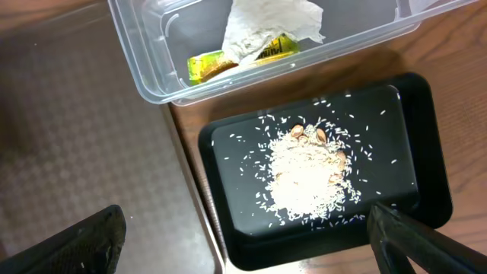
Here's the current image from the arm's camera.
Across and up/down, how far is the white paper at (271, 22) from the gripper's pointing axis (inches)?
right: 1.3 inches; up: 2.9 inches
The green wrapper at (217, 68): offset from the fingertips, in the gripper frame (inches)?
left: 1.2 inches; up: 0.9 inches; forward: 8.9 inches
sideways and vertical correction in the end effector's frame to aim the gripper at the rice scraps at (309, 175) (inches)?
right: 3.5 inches; down: 4.3 inches
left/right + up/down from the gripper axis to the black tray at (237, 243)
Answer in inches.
left: 0.3 inches; down: 7.9 inches
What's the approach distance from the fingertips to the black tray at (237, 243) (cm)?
17.0 centimetres
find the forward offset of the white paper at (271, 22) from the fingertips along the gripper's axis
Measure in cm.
24.4 centimetres
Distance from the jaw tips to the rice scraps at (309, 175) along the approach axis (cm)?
20.1 centimetres
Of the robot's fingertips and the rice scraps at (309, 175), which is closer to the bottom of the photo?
the robot's fingertips
